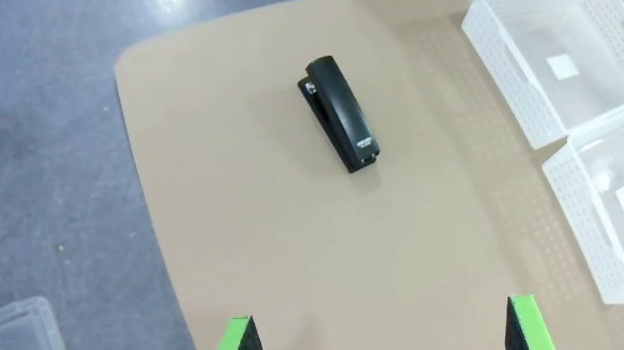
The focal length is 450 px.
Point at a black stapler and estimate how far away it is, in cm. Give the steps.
Position in the image: (325, 85)
Edge pixels: (311, 64), (367, 165)
Size in the image = √((367 − 311)² + (165 − 64)²) = 115 px
True size ≈ 11.7 cm
Distance = focal length × true size ÷ size in the image = 450 × 11.7 ÷ 115 = 45.8 cm
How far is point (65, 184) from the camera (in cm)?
129.3
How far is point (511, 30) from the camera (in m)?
0.58
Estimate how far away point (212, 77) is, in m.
0.47
